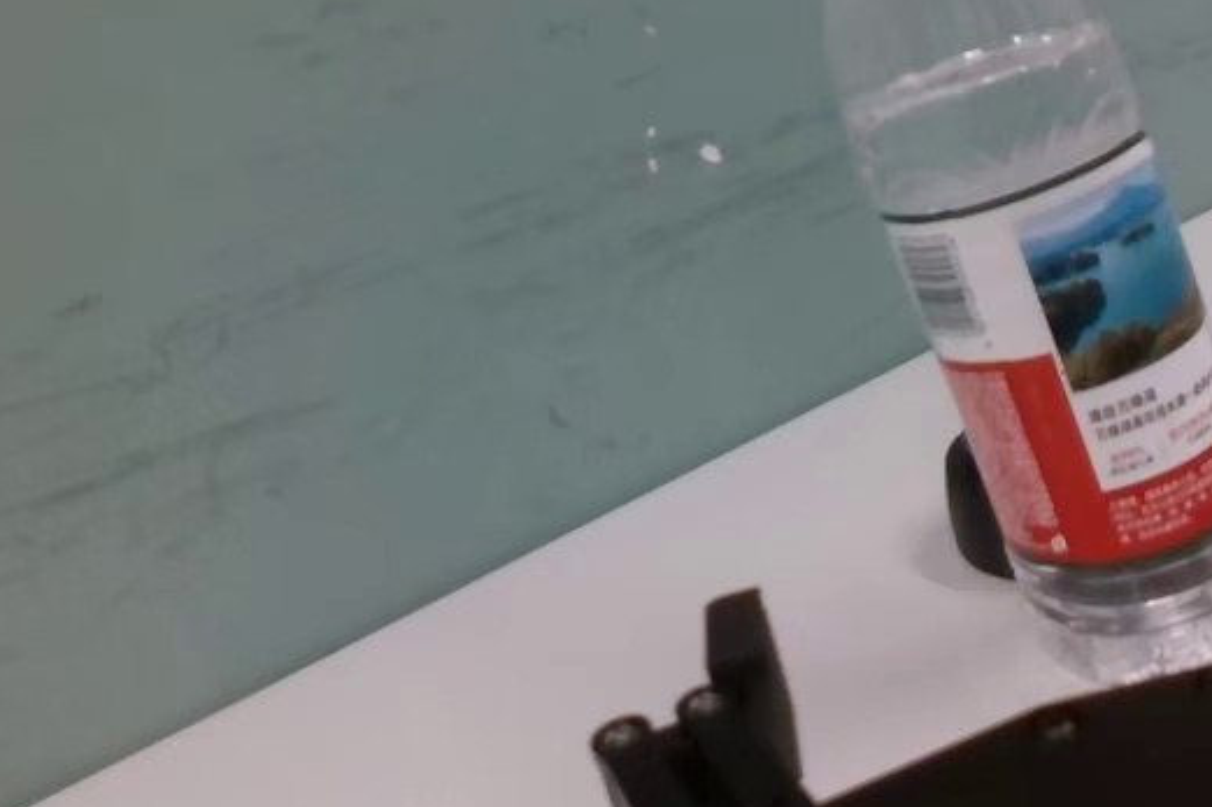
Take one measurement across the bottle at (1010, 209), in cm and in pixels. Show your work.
Real size ≈ 6.0 cm
Opposite edges: (896, 254), (1152, 155)
Size in pixels = √((1152 − 896)² + (254 − 155)²) = 274 px
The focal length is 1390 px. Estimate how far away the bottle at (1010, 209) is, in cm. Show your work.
Depth = focal length × real size / size in pixels = 1390 × 6.0 / 274 = 30.4 cm
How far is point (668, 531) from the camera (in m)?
0.550
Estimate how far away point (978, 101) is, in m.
0.299
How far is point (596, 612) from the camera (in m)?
0.500
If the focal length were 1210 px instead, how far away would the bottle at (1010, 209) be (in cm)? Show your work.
Depth = focal length × real size / size in pixels = 1210 × 6.0 / 274 = 26.5 cm
